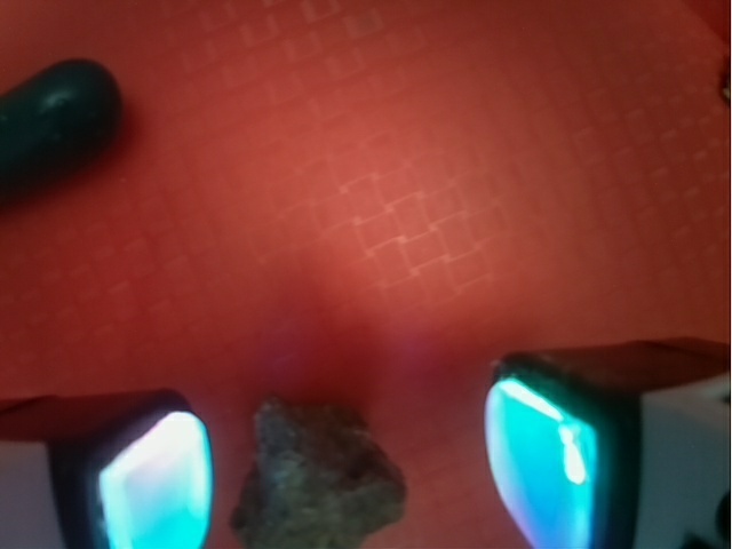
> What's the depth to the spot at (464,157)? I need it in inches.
Around 3.5 inches.
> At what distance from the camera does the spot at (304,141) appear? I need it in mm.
The spot at (304,141) sits about 89 millimeters away.
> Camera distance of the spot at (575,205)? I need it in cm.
The camera is 9.1 centimeters from the spot at (575,205).
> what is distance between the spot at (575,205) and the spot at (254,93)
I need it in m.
Best guess: 0.083 meters.
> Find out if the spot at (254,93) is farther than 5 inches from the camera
No.
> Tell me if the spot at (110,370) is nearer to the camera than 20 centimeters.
Yes.
